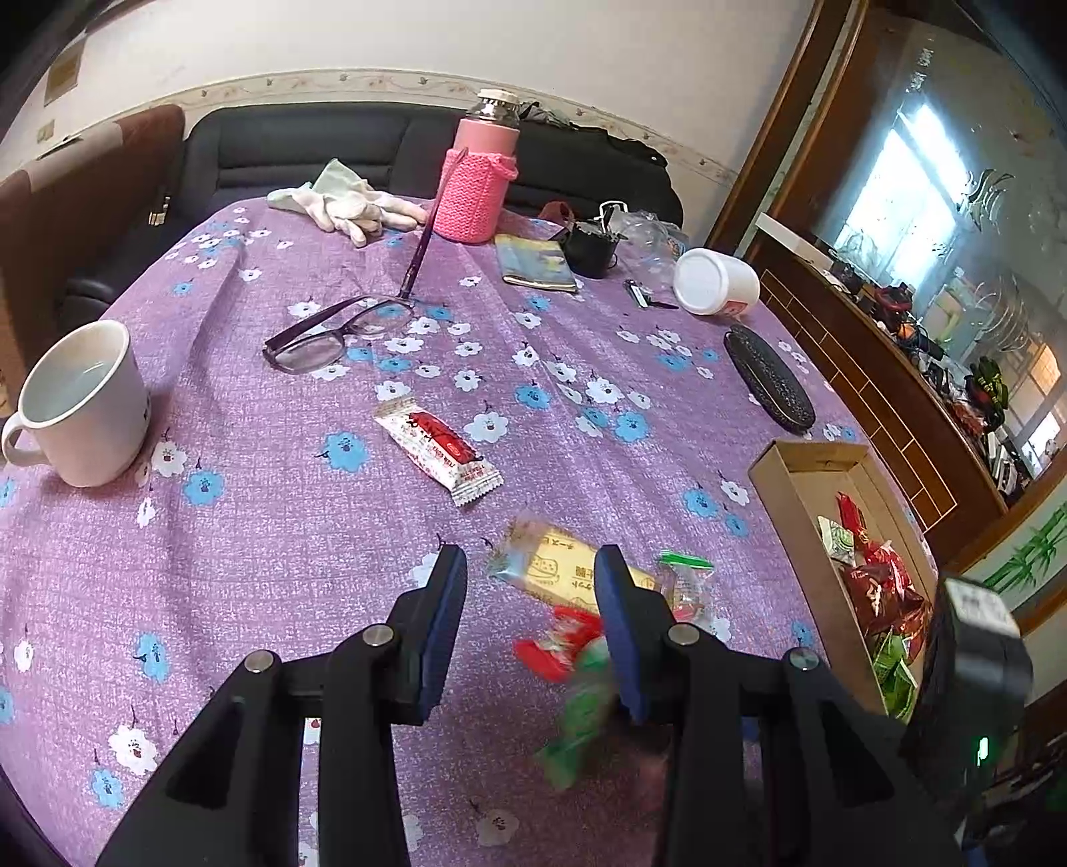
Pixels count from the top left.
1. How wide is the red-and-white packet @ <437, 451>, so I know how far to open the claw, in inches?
I'd say 1.1 in.
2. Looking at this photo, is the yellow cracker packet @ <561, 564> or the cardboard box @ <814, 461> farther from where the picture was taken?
The cardboard box is further.
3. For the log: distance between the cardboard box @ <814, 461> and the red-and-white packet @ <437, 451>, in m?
About 0.334 m, straight-line.
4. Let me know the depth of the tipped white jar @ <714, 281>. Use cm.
About 42.9 cm from the camera.
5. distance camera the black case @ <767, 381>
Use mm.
370 mm or so.
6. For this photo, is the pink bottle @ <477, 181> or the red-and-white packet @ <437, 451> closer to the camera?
The red-and-white packet, it seems.
